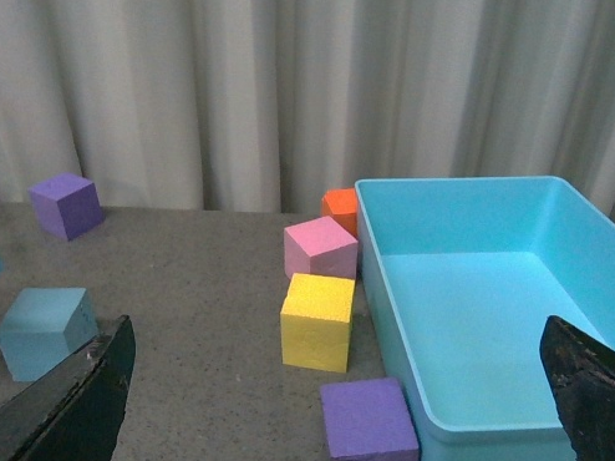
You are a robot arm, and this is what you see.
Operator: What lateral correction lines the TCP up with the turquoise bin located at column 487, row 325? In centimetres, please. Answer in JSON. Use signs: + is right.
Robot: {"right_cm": 19.2}
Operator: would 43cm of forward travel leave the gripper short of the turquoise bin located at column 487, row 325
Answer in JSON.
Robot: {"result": false}
